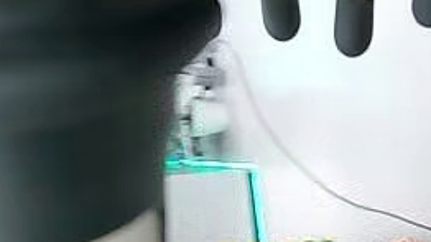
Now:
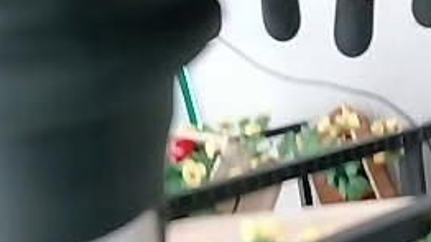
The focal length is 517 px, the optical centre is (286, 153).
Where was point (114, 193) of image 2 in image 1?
on the gripper
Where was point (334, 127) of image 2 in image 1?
out of view
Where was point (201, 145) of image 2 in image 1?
out of view
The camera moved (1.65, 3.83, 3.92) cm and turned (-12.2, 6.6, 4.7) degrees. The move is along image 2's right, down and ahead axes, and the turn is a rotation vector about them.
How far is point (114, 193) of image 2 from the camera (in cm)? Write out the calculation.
In image 1: it moves with the camera, so can't triangulate
Depth by eye ≈ 6.8 cm
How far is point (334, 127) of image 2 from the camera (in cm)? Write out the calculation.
In image 1: out of view, so can't triangulate
Depth by eye ≈ 114.5 cm
